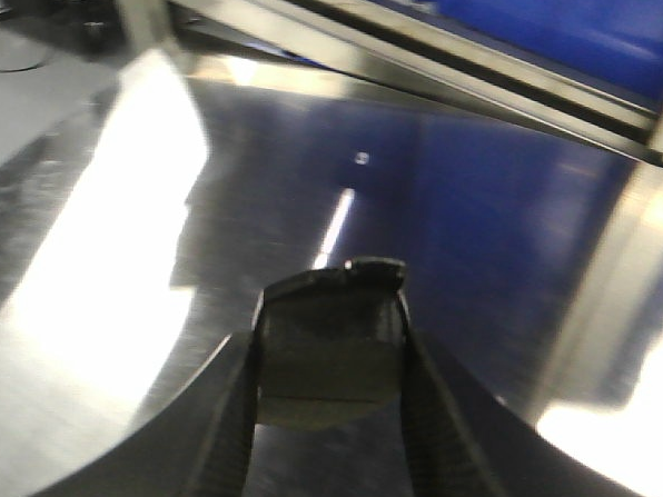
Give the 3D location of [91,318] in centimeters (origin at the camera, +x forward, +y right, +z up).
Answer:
(35.5, -15.4, -4.5)

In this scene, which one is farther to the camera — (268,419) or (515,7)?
(515,7)

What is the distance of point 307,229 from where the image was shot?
44.1 centimetres

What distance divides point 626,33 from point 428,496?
23.15 inches

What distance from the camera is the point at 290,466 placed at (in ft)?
1.04

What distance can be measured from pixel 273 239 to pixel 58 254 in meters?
0.15

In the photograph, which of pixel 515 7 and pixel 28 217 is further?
pixel 515 7

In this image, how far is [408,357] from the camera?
0.395 ft

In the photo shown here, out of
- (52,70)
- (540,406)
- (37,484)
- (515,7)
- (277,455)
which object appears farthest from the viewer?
(52,70)

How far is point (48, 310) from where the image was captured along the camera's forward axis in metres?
0.35

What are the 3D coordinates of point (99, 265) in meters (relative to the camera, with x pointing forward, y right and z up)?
(0.382, -0.160, -0.011)

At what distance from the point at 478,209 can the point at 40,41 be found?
7.669 ft

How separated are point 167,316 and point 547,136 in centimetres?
40.4

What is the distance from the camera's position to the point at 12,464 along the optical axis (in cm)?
28.6

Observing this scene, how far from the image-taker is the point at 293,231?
438 millimetres

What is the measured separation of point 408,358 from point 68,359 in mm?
274

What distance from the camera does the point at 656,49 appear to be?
54.1 cm

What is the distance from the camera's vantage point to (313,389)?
12.0cm

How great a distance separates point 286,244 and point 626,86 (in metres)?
0.41

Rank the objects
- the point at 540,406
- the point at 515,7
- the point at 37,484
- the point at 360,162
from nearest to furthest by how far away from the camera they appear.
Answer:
the point at 37,484
the point at 540,406
the point at 360,162
the point at 515,7

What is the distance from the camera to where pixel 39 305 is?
1.153 ft

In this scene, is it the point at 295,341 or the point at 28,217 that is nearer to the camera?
the point at 295,341

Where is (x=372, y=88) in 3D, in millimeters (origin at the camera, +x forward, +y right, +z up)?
(578, 43, 170)
